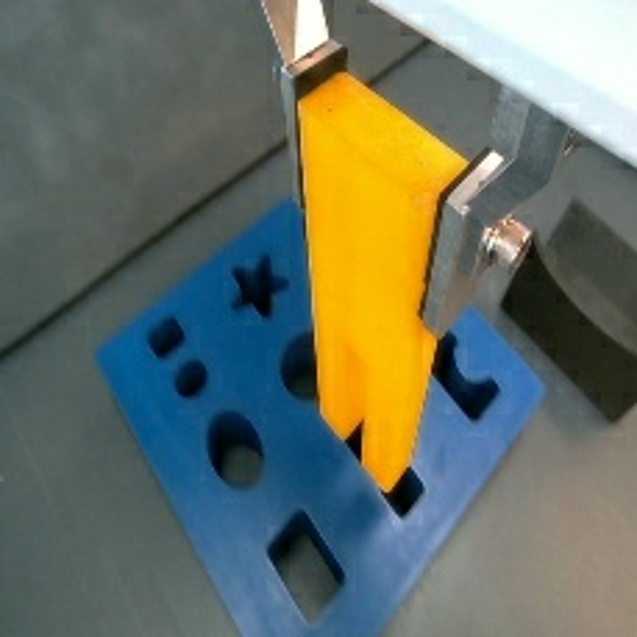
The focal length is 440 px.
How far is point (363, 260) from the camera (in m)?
0.145
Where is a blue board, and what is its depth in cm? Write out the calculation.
Position in the image: (207, 382)
Endpoints: (132, 325), (441, 544)
Span in the image = √((441 − 132)² + (544 − 325)²) = 379 px
Physical span ≈ 23.7 cm
Distance from the camera = focal length × physical span ÷ span in the image = 440 × 23.7 ÷ 379 = 27.5 cm
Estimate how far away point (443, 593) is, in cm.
29.6
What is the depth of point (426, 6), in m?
0.078
